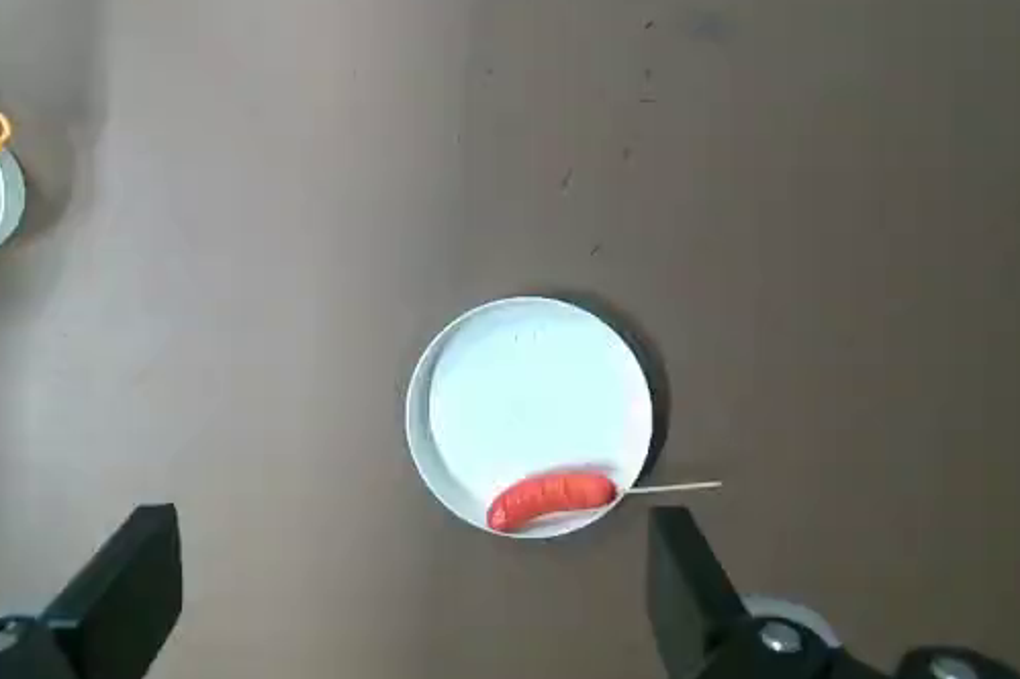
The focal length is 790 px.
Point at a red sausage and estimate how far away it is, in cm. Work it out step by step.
Location: (534, 498)
Endpoints: (487, 513), (609, 479)
Apparent size = √((609 - 487)² + (513 - 479)²) = 127 px
True size ≈ 9.4 cm
Depth = focal length × true size / apparent size = 790 × 9.4 / 127 = 58.5 cm
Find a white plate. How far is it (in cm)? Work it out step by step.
Location: (526, 387)
Endpoints: (407, 441), (643, 372)
Apparent size = √((643 - 407)² + (441 - 372)²) = 246 px
True size ≈ 18.6 cm
Depth = focal length × true size / apparent size = 790 × 18.6 / 246 = 59.7 cm
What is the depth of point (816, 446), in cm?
59.5
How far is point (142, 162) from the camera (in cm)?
62.3
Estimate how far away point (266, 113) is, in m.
0.61
